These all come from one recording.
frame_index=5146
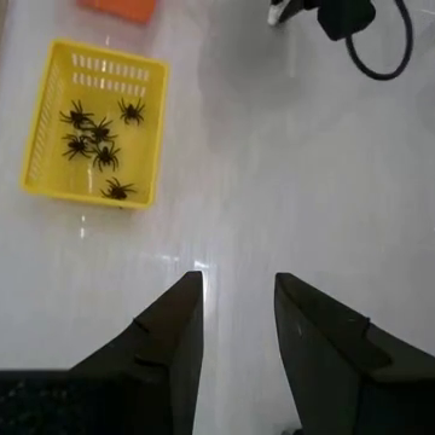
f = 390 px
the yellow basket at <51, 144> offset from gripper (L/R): left 16.3 cm
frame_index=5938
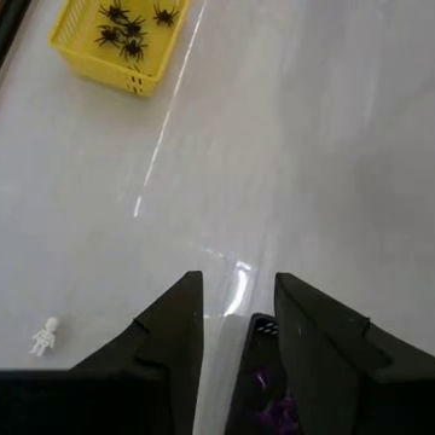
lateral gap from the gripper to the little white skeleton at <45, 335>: left 15.6 cm
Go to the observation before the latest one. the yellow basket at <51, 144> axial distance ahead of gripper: 28.9 cm
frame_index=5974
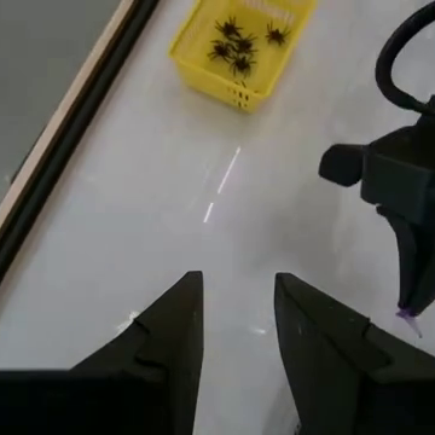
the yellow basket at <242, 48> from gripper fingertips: 41.2 cm
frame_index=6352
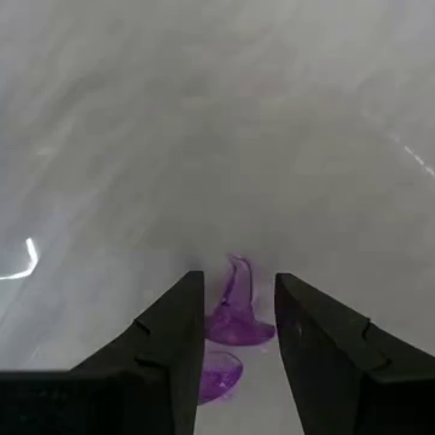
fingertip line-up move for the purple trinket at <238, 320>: left 0.0 cm; down 1.3 cm
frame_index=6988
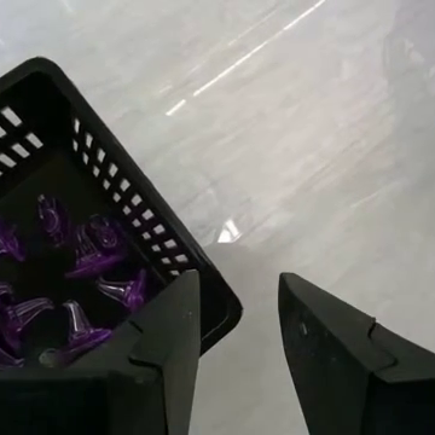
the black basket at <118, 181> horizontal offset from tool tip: left 4.4 cm
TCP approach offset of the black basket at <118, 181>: 4.9 cm
